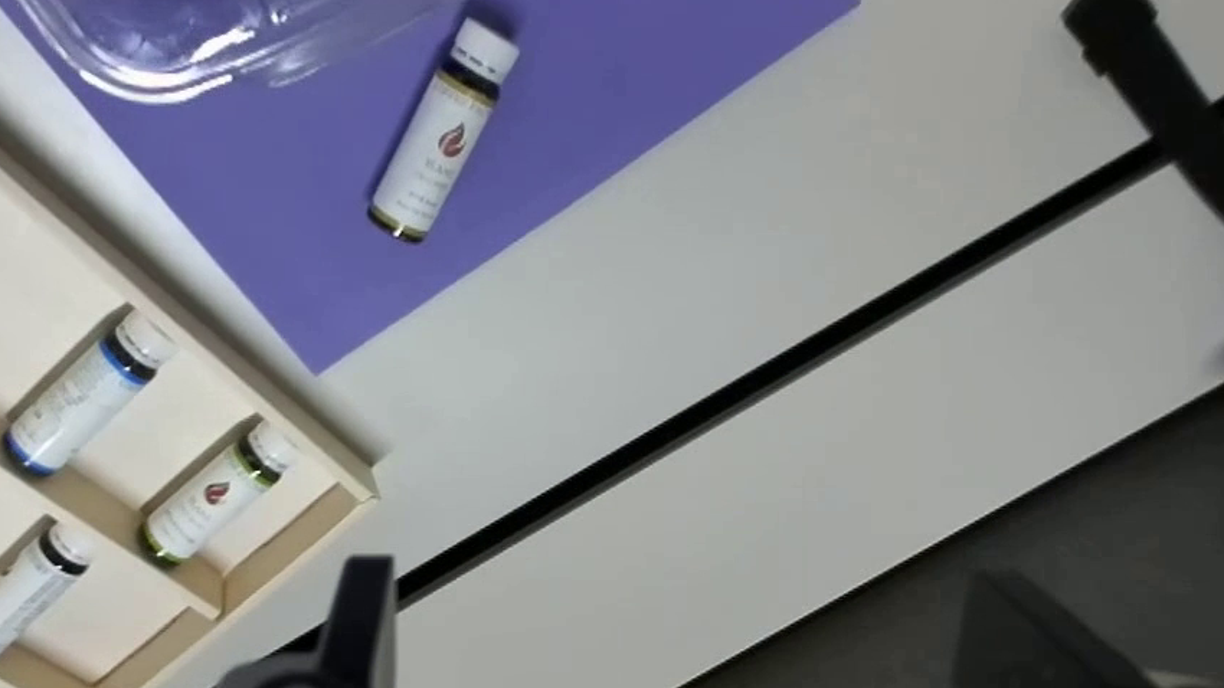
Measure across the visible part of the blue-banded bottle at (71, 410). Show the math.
Physical span ≈ 7.6 cm
Opposite edges: (18, 464), (156, 327)
Span in the image = √((156 - 18)² + (464 - 327)²) = 194 px
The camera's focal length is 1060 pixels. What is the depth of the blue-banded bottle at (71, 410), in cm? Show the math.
Depth = focal length · physical span / span in the image = 1060 · 7.6 / 194 = 41.5 cm
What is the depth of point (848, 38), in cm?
40.9
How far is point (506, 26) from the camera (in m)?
0.371
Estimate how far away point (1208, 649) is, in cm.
54.3
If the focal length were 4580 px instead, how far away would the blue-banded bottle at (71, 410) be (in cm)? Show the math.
Depth = focal length · physical span / span in the image = 4580 · 7.6 / 194 = 179.4 cm
